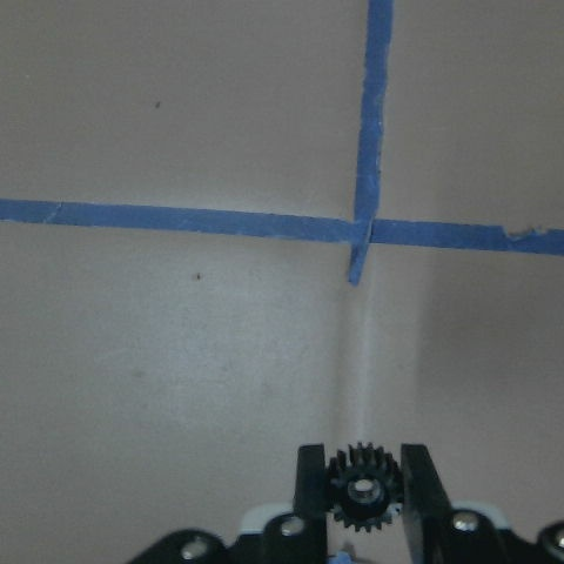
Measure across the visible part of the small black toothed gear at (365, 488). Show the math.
Physical size ≈ 2.4 cm
Endpoints: (362, 445), (368, 531)
Size in the image = sqrt((368 - 362)^2 + (531 - 445)^2) = 86 px
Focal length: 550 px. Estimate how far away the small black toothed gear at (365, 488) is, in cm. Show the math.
Distance = focal length * physical size / size in the image = 550 * 2.4 / 86 = 15.3 cm
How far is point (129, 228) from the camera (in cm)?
23.9
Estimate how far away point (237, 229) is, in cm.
23.1
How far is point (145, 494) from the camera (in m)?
0.24
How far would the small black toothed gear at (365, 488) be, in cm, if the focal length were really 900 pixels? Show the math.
Distance = focal length * physical size / size in the image = 900 * 2.4 / 86 = 25.1 cm
